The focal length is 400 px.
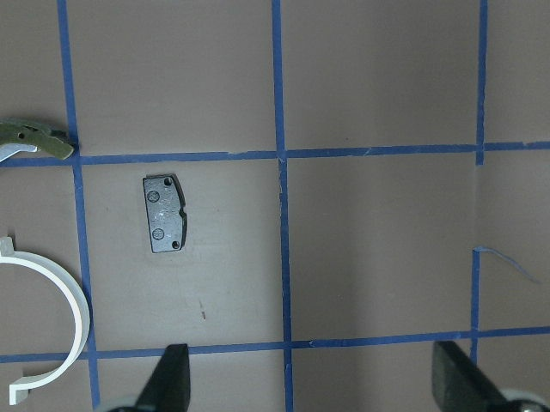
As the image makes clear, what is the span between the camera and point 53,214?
46.8 centimetres

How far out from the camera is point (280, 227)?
48.4 centimetres

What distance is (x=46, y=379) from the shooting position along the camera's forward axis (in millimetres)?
472

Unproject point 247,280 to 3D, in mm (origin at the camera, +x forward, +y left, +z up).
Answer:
(489, 36, -89)

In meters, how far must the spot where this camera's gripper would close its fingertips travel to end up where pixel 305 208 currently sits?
0.33

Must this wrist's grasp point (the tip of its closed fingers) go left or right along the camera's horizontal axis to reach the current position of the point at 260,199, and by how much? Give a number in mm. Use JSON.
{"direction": "left", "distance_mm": 32}

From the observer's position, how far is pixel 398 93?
0.47m

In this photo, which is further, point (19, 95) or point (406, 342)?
point (406, 342)

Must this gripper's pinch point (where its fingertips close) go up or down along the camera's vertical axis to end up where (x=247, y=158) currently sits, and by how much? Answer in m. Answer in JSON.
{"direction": "up", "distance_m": 0.116}

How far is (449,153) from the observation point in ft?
1.59

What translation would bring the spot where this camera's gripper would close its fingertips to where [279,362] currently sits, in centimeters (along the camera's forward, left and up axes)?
(34.3, 0.9, -13.9)

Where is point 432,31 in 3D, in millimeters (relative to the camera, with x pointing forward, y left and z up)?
(467, -182, 207)

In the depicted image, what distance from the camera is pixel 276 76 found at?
0.46 metres

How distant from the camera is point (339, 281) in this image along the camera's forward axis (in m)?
0.50

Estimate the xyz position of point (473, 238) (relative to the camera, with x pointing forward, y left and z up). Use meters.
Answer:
(0.497, -0.245, -0.038)

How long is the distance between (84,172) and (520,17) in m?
0.55

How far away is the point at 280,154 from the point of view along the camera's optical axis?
474mm

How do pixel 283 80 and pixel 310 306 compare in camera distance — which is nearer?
pixel 283 80

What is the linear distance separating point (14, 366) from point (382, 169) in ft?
1.68

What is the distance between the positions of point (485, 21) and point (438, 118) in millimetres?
124

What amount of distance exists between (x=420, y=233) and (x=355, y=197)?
0.309ft

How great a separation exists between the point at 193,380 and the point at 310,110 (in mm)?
364

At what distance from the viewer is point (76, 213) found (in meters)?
0.47

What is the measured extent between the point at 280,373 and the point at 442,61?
43.1 cm
